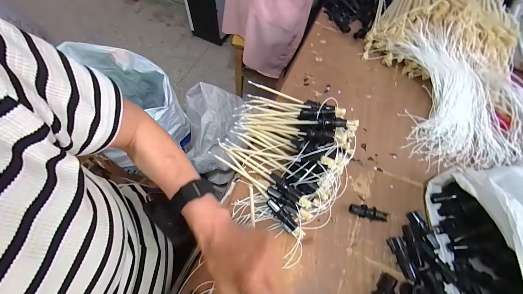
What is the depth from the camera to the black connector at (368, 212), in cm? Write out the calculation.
Edges: (348, 207), (387, 217)
True size parallel to the image plane ≈ 7.4 cm
Size in pixels = √((387 − 348)² + (217 − 207)²) = 40 px
Focal length ≈ 230 px
Depth = focal length × true size ÷ size in pixels = 230 × 7.4 ÷ 40 = 42.5 cm
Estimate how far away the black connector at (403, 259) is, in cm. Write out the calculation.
Edges: (392, 237), (414, 281)
True size parallel to the image plane ≈ 8.4 cm
Size in pixels = √((414 − 392)² + (281 − 237)²) = 49 px
Depth = focal length × true size ÷ size in pixels = 230 × 8.4 ÷ 49 = 39.4 cm
